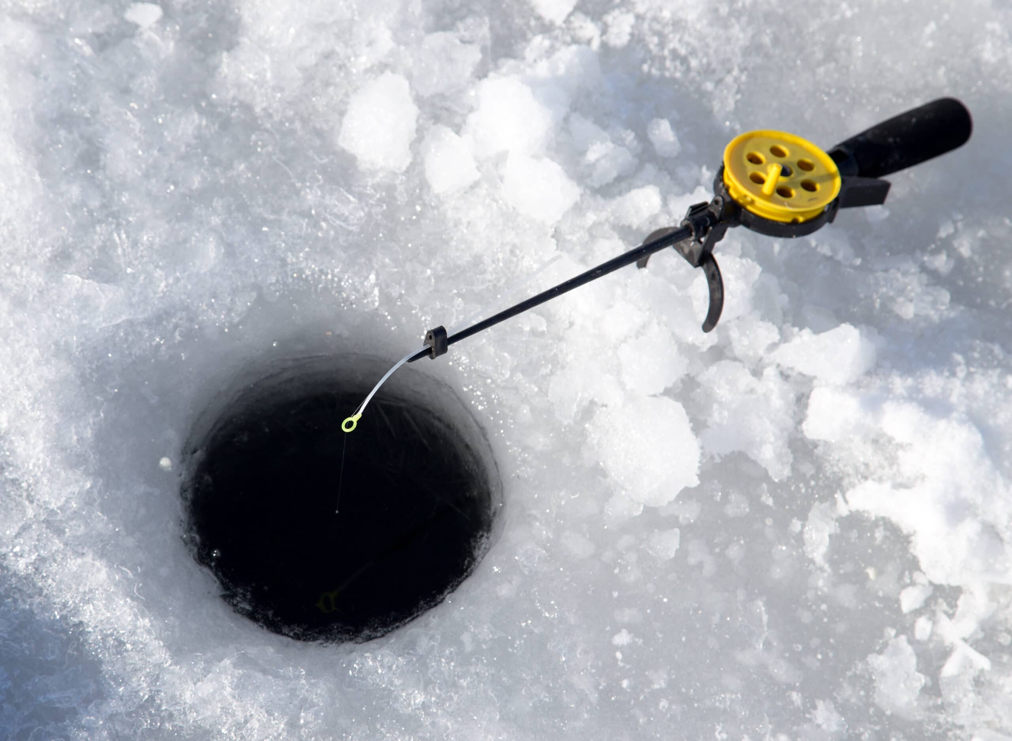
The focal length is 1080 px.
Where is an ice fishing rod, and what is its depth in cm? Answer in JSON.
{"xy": [767, 199], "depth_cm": 50.6}
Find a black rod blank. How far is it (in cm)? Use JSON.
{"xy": [568, 287], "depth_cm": 51.1}
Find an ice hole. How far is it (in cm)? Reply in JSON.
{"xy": [328, 532], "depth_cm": 64.5}
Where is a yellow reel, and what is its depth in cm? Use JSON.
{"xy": [779, 176], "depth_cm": 51.6}
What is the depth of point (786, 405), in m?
0.63
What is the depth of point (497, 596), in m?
0.60
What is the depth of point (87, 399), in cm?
60.3
